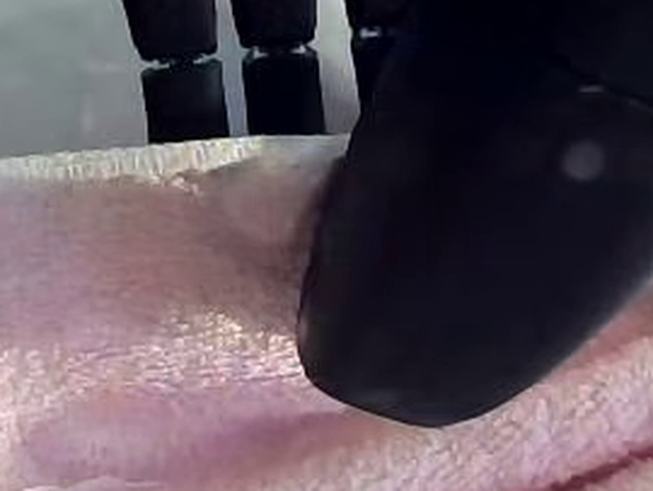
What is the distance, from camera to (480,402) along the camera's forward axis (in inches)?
3.15

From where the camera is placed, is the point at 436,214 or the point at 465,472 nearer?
the point at 436,214

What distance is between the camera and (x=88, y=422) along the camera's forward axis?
10.3cm

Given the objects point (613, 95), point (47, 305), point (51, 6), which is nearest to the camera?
point (613, 95)

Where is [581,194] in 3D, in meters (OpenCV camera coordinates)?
(0.021, -0.004, 0.060)

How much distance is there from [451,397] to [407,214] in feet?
0.073

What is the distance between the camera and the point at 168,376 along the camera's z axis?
0.098 metres

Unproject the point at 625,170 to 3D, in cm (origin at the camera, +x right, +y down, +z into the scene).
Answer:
(2.4, -0.6, 5.8)

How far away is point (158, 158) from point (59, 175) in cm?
1.4

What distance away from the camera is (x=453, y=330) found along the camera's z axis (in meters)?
0.073

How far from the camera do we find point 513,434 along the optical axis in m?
0.100

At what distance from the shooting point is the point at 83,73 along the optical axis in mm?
187

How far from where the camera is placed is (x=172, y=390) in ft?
0.327

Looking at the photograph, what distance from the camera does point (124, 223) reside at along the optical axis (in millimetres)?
97

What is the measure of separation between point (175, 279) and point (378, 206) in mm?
35

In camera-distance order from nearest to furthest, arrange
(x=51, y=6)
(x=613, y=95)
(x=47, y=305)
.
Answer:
(x=613, y=95), (x=47, y=305), (x=51, y=6)

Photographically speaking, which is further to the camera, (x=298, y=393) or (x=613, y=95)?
(x=298, y=393)

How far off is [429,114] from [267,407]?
53 mm

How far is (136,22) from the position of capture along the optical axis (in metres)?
0.132

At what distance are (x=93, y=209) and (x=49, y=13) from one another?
11.4cm

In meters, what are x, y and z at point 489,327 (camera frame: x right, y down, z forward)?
(0.016, 0.008, 0.071)

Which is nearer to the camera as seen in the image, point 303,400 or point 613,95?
point 613,95
